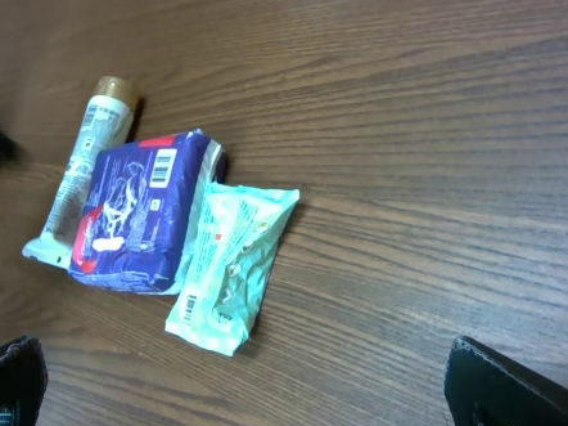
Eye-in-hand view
Input: how far sideways is the tube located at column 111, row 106 from the tool tip
[A] left: 0.133 meters [B] right: 0.133 meters
Output: [A]
Input: If I wanted my jaws lined up with the purple bag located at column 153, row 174, how far would I slide sideways?
[A] right: 0.073 meters [B] left: 0.073 meters
Output: [B]
Input: If the hand keeps moving straight where it points, how far until the fingertips are level with the tube?
[A] 0.094 meters [B] 0.343 meters [C] 0.180 meters [D] 0.049 meters
Output: [B]
Input: Am I, at my fingertips, closer than 0.17 meters to the teal packet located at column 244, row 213?
[A] No [B] Yes
Output: [A]
Input: How much reach is still needed along the approach axis to get level with the purple bag?
[A] 0.447 meters [B] 0.242 meters [C] 0.131 meters
Output: [B]
